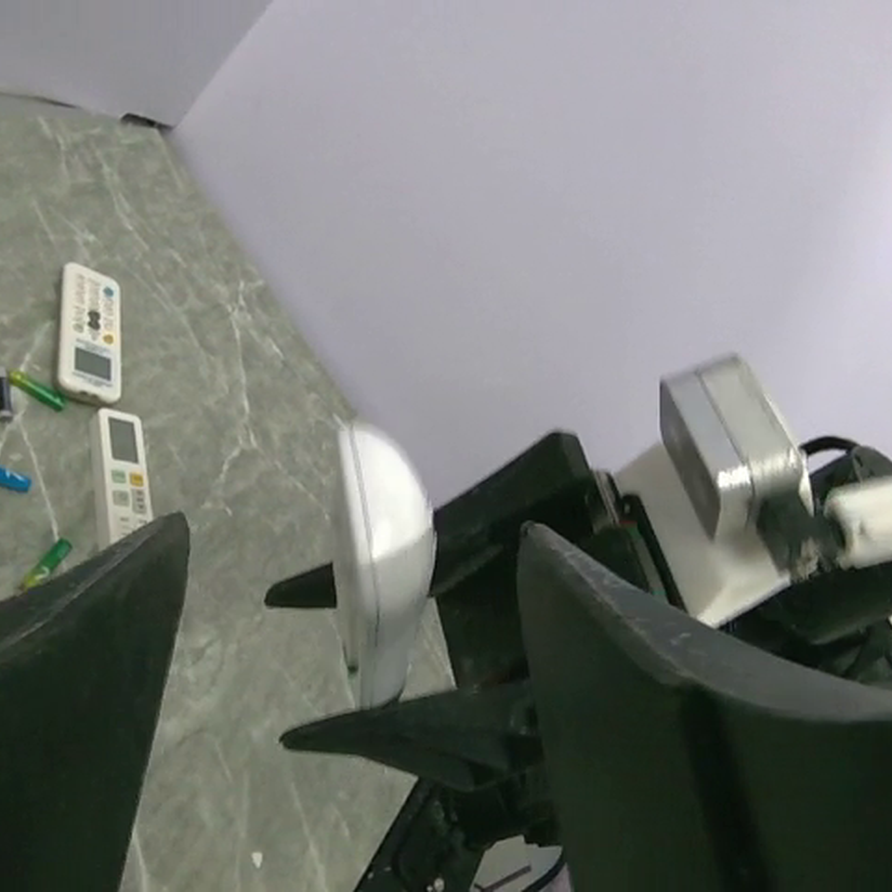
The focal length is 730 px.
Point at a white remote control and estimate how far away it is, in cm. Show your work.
Position in the image: (90, 324)
Edge pixels: (60, 333), (119, 333)
Span in the image = 119 - 60 = 59 px
Physical span ≈ 4.8 cm
Depth = focal length × physical span / span in the image = 730 × 4.8 / 59 = 59.4 cm
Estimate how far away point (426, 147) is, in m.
0.762
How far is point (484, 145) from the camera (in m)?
0.737
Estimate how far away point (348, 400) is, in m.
0.845
